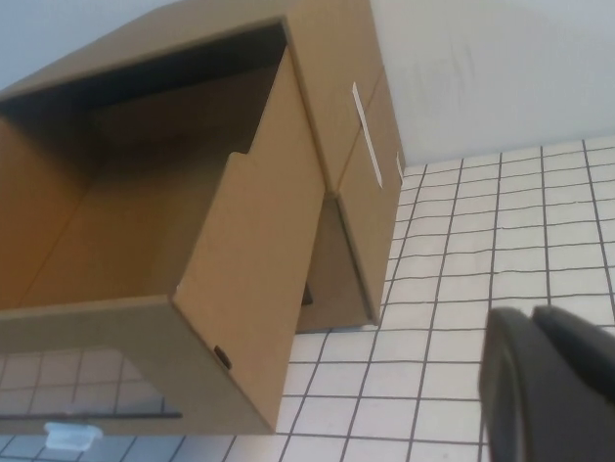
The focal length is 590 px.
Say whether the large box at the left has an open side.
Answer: Yes, its open side shows the empty-looking interior.
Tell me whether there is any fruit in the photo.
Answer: No, none is visible.
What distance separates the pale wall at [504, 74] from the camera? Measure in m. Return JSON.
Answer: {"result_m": 0.692}
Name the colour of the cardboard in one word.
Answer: Brown
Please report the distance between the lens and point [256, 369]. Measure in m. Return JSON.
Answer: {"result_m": 0.312}
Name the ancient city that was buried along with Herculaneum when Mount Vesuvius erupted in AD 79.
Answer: The city was Pompeii.
